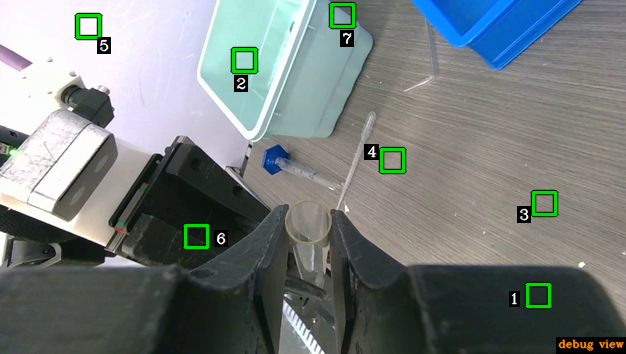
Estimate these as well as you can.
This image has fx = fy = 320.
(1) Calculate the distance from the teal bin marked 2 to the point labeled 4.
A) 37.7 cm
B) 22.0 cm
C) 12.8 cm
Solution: A
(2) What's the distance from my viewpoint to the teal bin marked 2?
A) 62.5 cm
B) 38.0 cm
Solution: A
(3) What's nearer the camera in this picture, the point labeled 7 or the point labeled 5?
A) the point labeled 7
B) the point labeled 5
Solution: A
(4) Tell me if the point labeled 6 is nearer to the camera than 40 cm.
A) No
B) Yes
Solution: B
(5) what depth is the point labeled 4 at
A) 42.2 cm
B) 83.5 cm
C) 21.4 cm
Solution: A
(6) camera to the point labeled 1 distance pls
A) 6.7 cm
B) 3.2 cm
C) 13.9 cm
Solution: B
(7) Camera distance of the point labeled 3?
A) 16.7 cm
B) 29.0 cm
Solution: B
